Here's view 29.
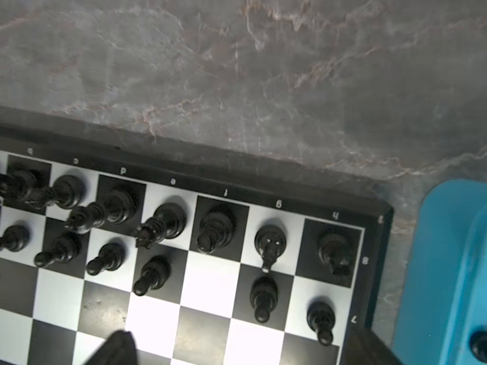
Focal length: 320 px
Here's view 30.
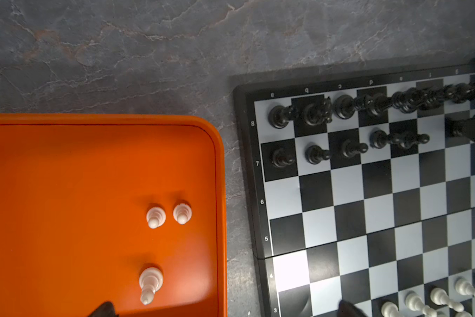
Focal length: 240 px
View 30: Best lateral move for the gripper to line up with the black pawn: right.
